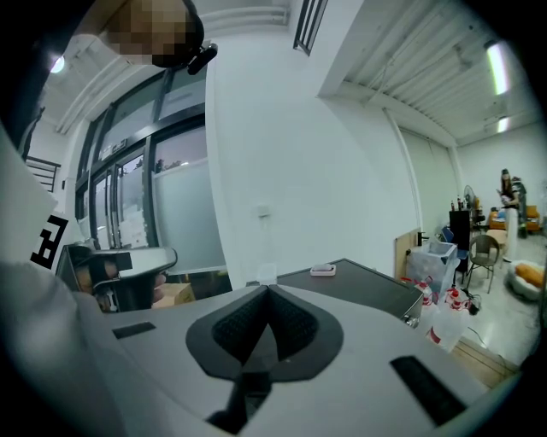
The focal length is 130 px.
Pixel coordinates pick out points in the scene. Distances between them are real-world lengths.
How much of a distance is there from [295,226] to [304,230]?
0.267ft

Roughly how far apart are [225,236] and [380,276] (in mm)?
957

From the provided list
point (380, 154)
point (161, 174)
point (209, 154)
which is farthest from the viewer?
point (161, 174)

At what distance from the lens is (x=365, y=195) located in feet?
3.39

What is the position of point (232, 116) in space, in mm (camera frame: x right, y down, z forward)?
(-353, -925, 931)

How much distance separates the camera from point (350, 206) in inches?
40.13

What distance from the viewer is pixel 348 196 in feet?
3.34

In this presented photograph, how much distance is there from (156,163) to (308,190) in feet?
5.84

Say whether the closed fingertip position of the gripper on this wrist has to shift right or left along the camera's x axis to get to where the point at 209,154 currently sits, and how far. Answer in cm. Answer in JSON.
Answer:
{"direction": "left", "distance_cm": 49.2}

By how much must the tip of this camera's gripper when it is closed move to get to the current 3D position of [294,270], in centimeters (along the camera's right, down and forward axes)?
(19.0, 35.8, 88.7)

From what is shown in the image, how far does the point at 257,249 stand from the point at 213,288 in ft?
2.66

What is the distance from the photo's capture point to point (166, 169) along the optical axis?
120.1 cm

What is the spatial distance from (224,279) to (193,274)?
0.36m

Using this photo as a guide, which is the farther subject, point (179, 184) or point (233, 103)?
point (179, 184)

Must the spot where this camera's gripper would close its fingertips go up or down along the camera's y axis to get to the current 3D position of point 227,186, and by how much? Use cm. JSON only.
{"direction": "up", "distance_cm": 31.5}

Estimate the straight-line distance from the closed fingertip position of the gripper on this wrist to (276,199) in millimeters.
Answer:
895

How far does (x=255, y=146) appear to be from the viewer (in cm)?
95.4

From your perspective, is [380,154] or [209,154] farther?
[380,154]

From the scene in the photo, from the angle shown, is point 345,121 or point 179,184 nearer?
point 345,121

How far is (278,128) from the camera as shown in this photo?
3.167ft

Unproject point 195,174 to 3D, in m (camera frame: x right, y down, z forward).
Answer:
(-0.828, -0.498, 1.229)

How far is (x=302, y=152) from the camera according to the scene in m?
0.98

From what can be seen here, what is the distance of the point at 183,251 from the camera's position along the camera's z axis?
48.24 inches

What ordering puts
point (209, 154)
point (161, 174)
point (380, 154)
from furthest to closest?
point (161, 174) → point (380, 154) → point (209, 154)

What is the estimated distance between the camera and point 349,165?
101.8 centimetres

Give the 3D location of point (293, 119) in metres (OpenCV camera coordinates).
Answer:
(0.195, -0.906, 0.974)

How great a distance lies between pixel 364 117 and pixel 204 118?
183.4 centimetres
